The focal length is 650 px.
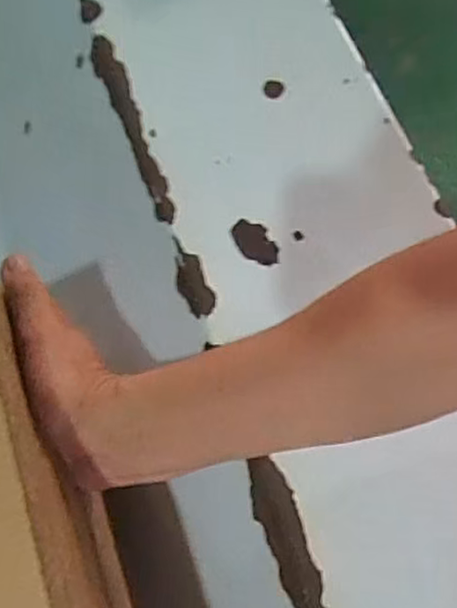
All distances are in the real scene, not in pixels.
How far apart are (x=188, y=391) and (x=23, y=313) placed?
0.354ft

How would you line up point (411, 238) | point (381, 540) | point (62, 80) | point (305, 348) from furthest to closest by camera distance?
point (62, 80)
point (411, 238)
point (381, 540)
point (305, 348)

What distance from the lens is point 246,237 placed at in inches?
18.79

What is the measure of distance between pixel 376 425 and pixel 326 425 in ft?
0.087

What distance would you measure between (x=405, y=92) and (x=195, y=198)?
1.223 m

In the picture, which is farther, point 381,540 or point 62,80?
point 62,80

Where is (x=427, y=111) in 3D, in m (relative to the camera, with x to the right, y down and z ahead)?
(0.489, -0.473, 1.559)

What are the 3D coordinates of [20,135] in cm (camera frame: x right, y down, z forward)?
(-19.5, -16.0, 61.8)

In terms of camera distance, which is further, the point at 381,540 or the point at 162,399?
the point at 381,540

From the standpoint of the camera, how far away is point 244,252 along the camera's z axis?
472 millimetres

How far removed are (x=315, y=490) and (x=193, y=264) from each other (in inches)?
7.02

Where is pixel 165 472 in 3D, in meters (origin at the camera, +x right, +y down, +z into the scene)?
(-0.034, 0.092, 0.358)

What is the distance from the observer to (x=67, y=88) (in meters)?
0.575

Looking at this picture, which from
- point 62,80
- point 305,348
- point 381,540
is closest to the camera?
point 305,348

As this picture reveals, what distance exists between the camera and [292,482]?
0.414 m

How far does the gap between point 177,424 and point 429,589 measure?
18.8 cm

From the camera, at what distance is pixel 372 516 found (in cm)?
40.8

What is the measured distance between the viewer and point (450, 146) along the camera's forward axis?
1583mm

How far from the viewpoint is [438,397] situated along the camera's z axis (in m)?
0.329

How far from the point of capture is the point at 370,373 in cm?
32.7

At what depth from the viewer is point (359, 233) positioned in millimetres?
478

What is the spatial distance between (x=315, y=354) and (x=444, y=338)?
0.064 meters

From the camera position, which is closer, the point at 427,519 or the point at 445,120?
the point at 427,519
